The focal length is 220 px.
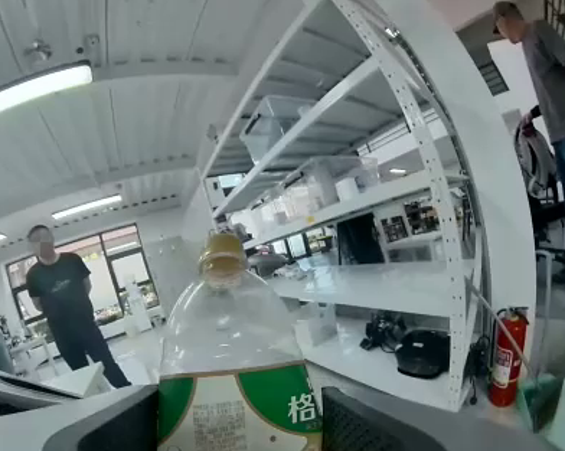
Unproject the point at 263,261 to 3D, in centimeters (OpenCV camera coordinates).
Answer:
(-17.3, 32.4, 196.9)

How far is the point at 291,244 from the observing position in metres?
6.879

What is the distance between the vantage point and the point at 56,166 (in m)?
1.965

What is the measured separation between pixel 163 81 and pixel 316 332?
2.434m

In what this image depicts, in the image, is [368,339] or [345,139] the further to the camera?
[345,139]

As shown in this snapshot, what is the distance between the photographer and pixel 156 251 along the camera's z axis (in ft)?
13.553

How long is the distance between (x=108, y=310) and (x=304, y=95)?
5.158 metres

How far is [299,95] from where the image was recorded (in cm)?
144.1

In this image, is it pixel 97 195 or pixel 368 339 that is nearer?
pixel 368 339

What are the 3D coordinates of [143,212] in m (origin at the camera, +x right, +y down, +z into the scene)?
(-3.079, -0.419, 4.357)

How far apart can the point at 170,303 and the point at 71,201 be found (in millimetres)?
2841

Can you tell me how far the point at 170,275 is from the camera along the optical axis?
13.722 ft

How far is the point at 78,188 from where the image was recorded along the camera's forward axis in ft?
7.947

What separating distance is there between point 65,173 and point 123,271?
8.241 feet

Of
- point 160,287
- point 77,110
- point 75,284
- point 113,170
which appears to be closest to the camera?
point 75,284

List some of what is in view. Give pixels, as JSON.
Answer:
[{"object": "bottle", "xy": [242, 437]}]

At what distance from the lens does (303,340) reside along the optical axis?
1.362 m

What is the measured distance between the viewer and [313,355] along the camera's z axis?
3.983ft
